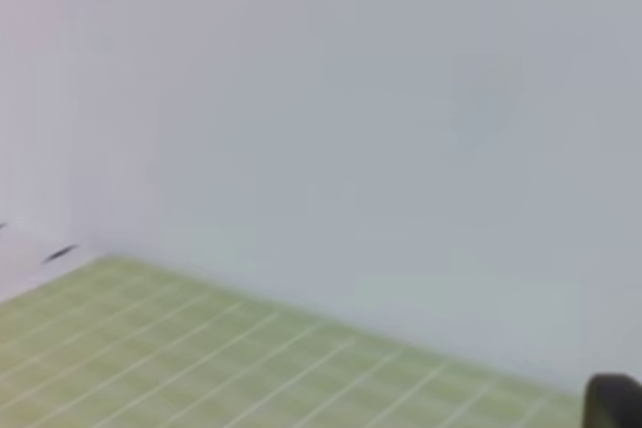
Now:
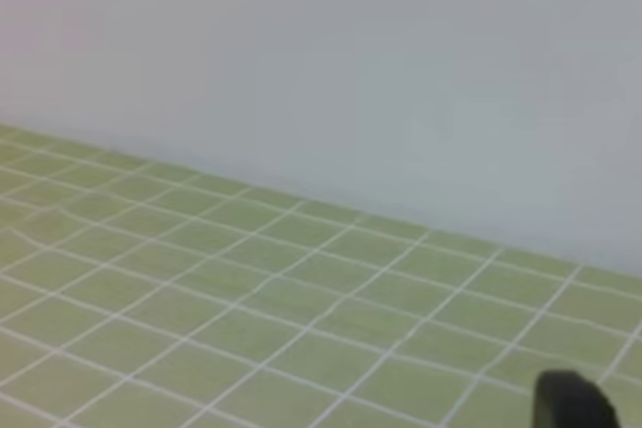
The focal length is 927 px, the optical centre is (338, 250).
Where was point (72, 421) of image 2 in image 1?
out of view
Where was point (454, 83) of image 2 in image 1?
[569, 285]
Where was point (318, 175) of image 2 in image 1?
[458, 342]
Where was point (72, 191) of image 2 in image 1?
[263, 351]
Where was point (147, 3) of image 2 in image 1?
[321, 203]
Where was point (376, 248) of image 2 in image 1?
[508, 411]
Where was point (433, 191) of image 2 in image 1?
[553, 364]
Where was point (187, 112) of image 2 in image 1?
[350, 285]
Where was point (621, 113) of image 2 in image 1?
out of view
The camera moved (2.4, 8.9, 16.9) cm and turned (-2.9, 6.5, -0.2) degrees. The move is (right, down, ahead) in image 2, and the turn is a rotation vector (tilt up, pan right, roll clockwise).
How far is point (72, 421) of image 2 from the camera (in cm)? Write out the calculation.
Match in image 1: out of view, so can't triangulate
Estimated depth: about 41.0 cm
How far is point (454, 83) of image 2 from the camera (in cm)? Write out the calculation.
Match in image 1: (569, 285)
Lens distortion: small
Without the rotation = (569, 285) rotated by (2.9, -6.5, 0.2) degrees = (460, 238)
Shift in y = 238 - 83 = 155 px
Pixels from centre = 238 - 250 = -12 px
Depth = (focal length * move down - pixels from centre * move ahead) / shift = (927 * 8.9 - (-12) * 16.9) / 155 = (8250.3 - (-202.8)) / 155 = 8453.1 / 155 = 54.5 cm
